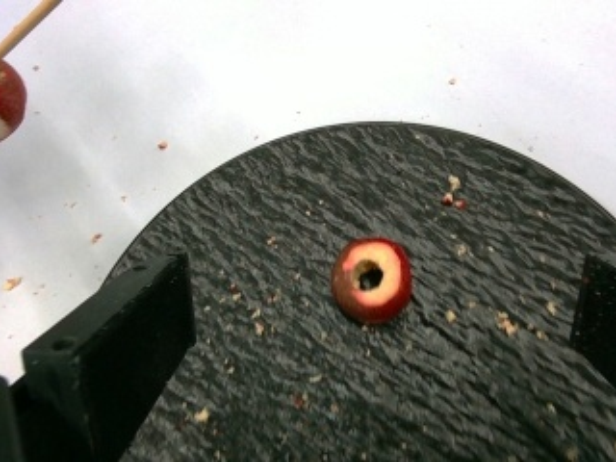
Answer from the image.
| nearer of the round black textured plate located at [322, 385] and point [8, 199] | The round black textured plate located at [322, 385]. |
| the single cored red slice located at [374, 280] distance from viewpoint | 14 cm. |
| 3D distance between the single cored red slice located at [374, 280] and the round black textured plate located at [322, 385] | 4 cm. |
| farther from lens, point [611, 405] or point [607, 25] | Point [607, 25]. |
